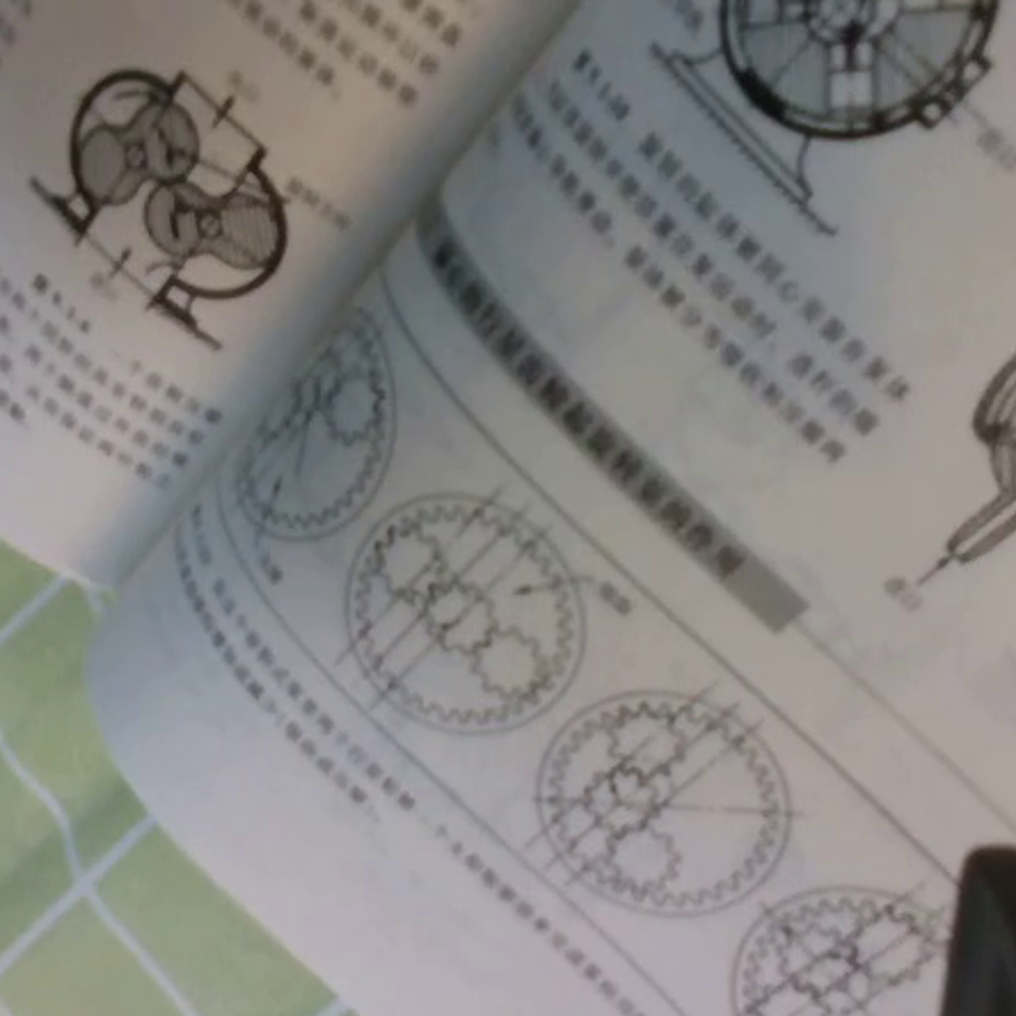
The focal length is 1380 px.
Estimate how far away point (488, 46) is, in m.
0.20
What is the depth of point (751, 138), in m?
0.17
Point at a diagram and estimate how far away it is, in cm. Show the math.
Location: (660, 788)
Opposite edges: (538, 804), (788, 804)
Apparent span = 788 − 538 = 250 px
Physical span ≈ 3.6 cm
Depth = focal length × physical span / apparent span = 1380 × 3.6 / 250 = 19.9 cm
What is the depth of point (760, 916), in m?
0.20
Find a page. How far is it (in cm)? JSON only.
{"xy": [65, 223], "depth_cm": 22.8}
